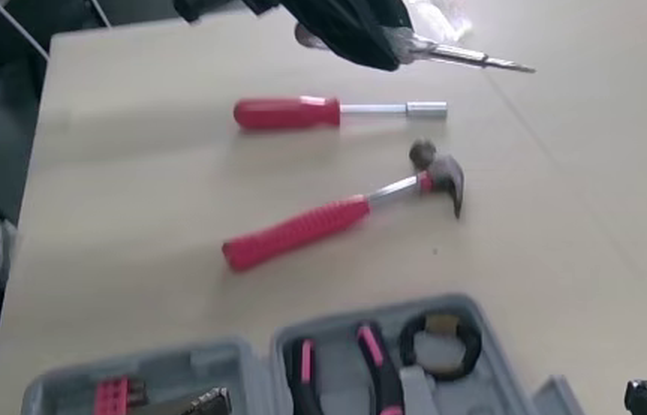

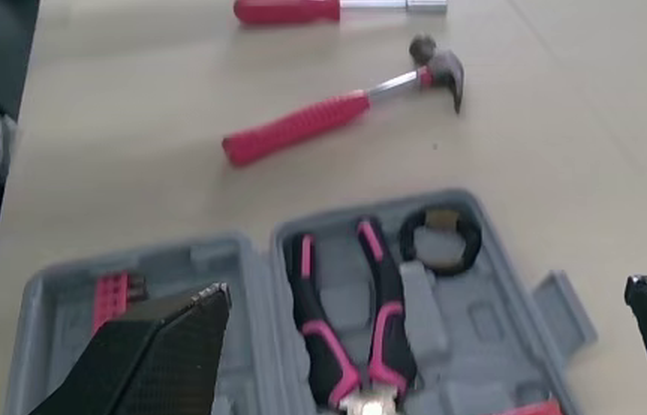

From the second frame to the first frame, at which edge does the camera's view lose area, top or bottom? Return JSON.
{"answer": "bottom"}
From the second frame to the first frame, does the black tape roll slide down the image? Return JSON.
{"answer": "yes"}
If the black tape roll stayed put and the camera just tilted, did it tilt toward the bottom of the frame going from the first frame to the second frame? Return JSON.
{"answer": "yes"}
